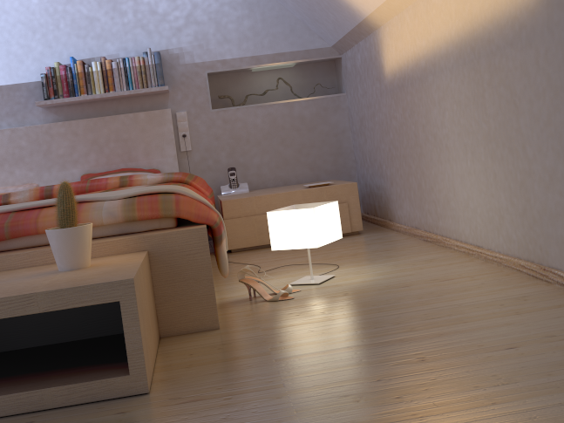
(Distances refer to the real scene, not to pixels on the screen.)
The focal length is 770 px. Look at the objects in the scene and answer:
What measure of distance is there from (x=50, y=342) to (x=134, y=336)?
65 cm

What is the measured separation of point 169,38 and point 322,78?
1248 millimetres

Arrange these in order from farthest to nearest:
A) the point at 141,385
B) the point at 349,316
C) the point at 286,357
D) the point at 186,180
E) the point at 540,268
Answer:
the point at 186,180
the point at 540,268
the point at 349,316
the point at 286,357
the point at 141,385

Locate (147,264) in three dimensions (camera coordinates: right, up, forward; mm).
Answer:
(-444, -175, 2569)

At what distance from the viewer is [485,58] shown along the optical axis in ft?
10.0

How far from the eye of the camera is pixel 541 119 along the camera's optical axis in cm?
265

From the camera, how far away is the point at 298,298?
3.06 m

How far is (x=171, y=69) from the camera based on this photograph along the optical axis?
5.60 meters

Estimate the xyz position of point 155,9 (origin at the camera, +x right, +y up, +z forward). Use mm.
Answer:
(-922, 1473, 5559)

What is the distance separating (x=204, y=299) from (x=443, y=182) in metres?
1.61

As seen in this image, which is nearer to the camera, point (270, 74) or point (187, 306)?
point (187, 306)

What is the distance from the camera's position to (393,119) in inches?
179

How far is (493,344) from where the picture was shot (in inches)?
81.6

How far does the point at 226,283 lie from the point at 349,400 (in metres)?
1.94

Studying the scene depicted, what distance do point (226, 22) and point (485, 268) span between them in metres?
3.19

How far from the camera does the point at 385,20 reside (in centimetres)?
437

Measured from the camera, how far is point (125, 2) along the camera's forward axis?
5.53 meters

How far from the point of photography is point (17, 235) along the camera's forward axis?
2694mm

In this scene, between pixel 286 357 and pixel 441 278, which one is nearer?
pixel 286 357

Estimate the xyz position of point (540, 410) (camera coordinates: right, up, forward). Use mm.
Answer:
(517, -397, 1575)

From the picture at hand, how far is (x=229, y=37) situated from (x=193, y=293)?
3336 mm

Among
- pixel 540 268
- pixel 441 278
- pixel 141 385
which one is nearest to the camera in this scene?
pixel 141 385
